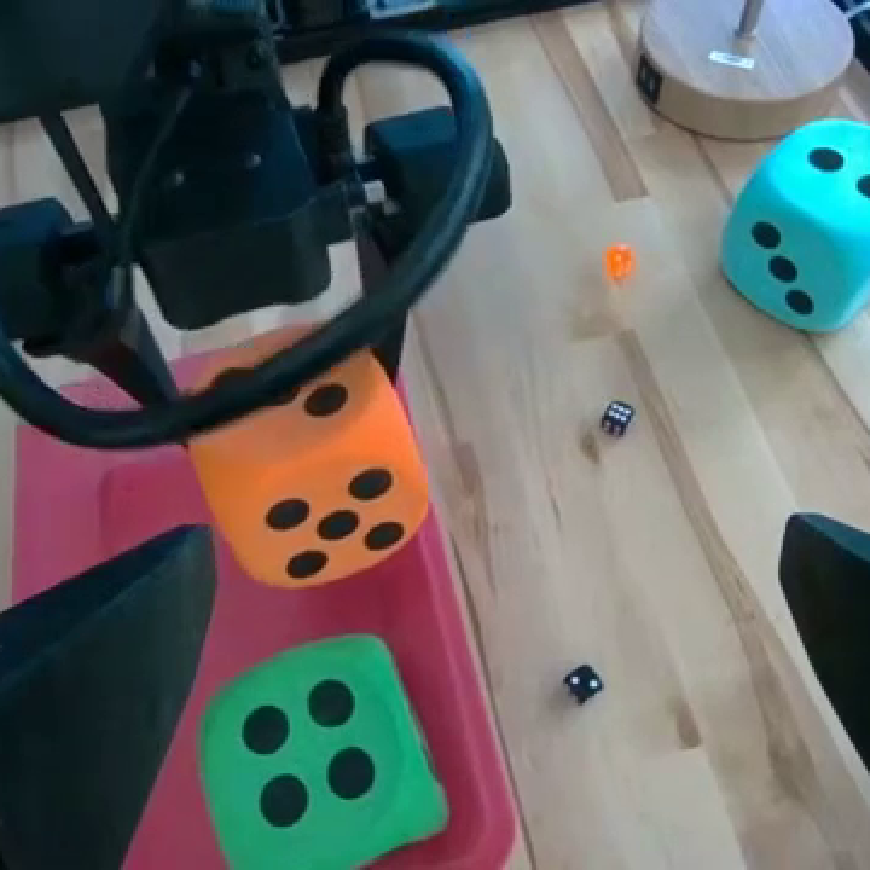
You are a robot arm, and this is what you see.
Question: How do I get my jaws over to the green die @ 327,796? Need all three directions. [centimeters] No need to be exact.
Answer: Left: 5 cm; down: 16 cm; forward: 12 cm

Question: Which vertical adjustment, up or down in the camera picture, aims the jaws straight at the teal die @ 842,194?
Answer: Up

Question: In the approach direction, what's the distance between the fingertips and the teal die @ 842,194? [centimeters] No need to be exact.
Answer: About 32 cm

